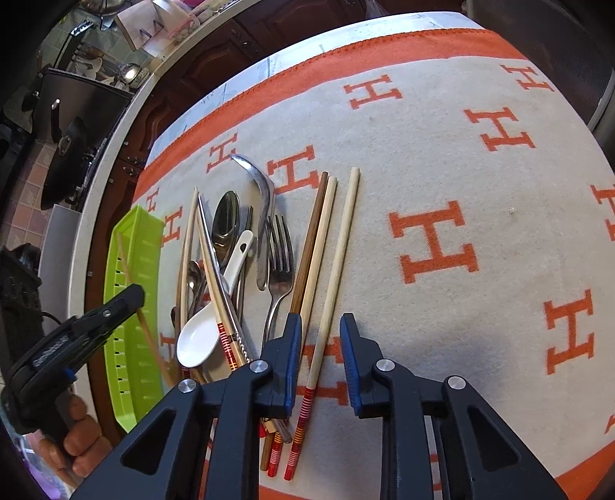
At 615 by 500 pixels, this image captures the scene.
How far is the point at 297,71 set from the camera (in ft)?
0.717

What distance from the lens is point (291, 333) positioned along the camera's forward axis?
10.1 centimetres

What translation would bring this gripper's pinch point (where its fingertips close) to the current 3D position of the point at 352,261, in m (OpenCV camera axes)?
(0.020, -0.038, 0.017)

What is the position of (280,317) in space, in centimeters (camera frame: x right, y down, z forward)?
(-2.7, 3.7, 15.9)

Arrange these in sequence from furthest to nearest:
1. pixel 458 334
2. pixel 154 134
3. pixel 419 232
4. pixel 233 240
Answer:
pixel 154 134 → pixel 233 240 → pixel 419 232 → pixel 458 334

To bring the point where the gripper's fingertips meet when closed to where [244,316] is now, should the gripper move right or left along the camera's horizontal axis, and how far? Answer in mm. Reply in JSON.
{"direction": "left", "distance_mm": 58}

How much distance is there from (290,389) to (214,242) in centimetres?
15.2

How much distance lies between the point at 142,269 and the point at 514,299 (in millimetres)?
341

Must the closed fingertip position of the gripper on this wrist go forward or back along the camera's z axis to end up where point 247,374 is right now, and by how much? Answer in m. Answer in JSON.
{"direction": "back", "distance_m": 0.058}

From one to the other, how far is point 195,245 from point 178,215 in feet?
0.219

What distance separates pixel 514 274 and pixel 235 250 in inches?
7.62

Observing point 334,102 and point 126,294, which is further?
point 334,102

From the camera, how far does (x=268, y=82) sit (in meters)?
0.237

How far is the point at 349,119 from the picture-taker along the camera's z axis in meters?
0.169

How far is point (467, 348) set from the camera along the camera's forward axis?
0.349 ft

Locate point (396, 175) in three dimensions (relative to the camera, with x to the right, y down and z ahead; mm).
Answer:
(52, -59, 144)

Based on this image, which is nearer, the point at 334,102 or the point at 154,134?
the point at 334,102

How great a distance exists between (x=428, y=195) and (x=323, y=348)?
116 millimetres

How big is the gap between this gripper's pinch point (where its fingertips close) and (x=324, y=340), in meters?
0.017

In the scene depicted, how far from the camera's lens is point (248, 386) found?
6.6 cm

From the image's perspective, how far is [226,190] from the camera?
213 mm

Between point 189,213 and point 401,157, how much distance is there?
210 millimetres

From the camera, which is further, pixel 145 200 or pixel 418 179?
pixel 145 200

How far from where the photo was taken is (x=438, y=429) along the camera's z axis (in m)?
0.061

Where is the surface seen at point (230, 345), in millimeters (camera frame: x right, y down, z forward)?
(-63, 59, 155)

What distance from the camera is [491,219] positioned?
0.113m

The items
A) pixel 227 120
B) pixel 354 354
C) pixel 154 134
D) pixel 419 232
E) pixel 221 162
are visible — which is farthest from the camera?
pixel 154 134
